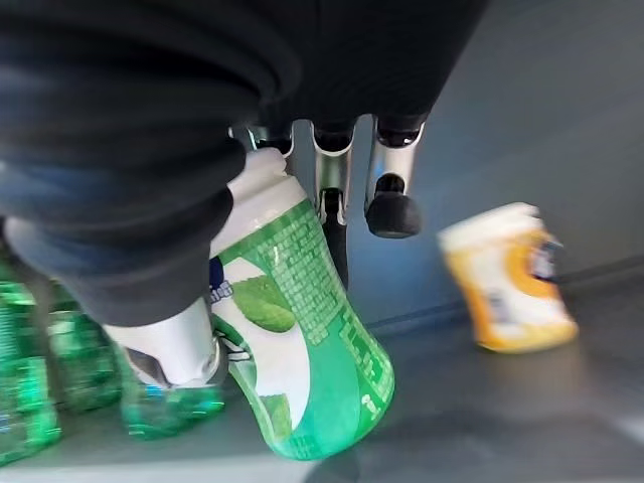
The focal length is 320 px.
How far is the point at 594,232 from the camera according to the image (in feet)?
1.043

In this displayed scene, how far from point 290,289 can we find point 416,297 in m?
0.310

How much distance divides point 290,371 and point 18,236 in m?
0.094

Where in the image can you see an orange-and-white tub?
(509, 276)

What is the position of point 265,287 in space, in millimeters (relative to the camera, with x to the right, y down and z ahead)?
(-14, 11, 115)

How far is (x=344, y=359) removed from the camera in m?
0.132

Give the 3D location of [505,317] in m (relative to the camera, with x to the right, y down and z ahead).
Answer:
(0.147, 0.044, 0.229)

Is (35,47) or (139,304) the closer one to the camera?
(35,47)

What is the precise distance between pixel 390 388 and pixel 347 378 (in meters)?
0.030

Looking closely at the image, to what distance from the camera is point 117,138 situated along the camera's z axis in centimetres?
4.8

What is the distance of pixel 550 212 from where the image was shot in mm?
333

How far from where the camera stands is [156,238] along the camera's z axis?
6.6 cm

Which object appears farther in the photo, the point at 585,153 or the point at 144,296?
the point at 585,153

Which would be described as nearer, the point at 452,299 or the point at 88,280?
the point at 88,280

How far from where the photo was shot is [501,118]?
0.346 meters

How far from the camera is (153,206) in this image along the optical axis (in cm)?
6.0

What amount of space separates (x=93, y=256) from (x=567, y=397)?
0.617 feet

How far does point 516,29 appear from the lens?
326 millimetres
